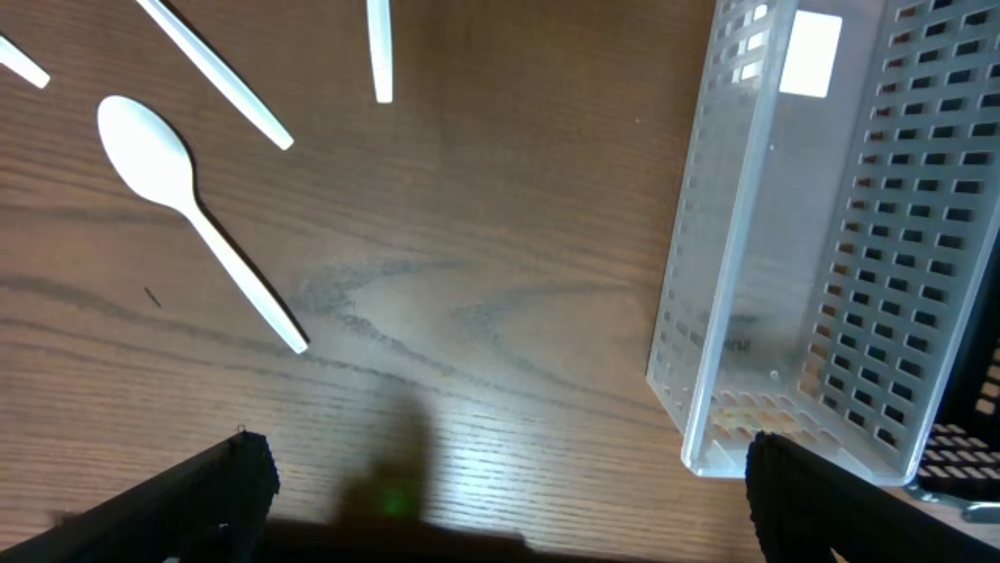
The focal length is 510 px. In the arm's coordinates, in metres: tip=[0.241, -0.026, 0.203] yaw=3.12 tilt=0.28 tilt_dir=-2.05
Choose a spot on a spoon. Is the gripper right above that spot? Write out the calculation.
Spoon: pixel (144, 147)
Where the gripper would land: (456, 265)
Error right in the picture ≈ -0.167 m
Error up in the picture ≈ 0.066 m
Picture right, in the arm's axes = (cos(yaw), sin(yaw)) = (cos(3.12), sin(3.12)) = (-1.000, 0.022)
Picture up, in the arm's axes = (-sin(yaw), cos(yaw)) = (-0.022, -1.000)
Move = error right × picture right + error up × picture up = -0.167 × (-1.000, 0.022) + 0.066 × (-0.022, -1.000) = (0.166, -0.070) m
Target = tip + move = (0.241, -0.026) + (0.166, -0.070) = (0.407, -0.096) m
Distance to move = √(0.166² + (-0.070)²) = 0.180 m
Lined up (within 0.02 m)? 0.180 ≥ 0.02, so no
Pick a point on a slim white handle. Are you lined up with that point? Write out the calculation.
Slim white handle: pixel (244, 279)
Where the gripper would land: (456, 265)
Error right in the picture ≈ -0.122 m
Error up in the picture ≈ -0.007 m
Picture right, in the arm's axes = (cos(yaw), sin(yaw)) = (cos(3.12), sin(3.12)) = (-1.000, 0.022)
Picture up, in the arm's axes = (-sin(yaw), cos(yaw)) = (-0.022, -1.000)
Move = error right × picture right + error up × picture up = -0.122 × (-1.000, 0.022) + (-0.007) × (-0.022, -1.000) = (0.122, 0.004) m
Target = tip + move = (0.241, -0.026) + (0.122, 0.004) = (0.363, -0.022) m
Distance to move = √(0.122² + 0.004²) = 0.122 m
Lined up (within 0.02 m)? 0.122 ≥ 0.02, so no
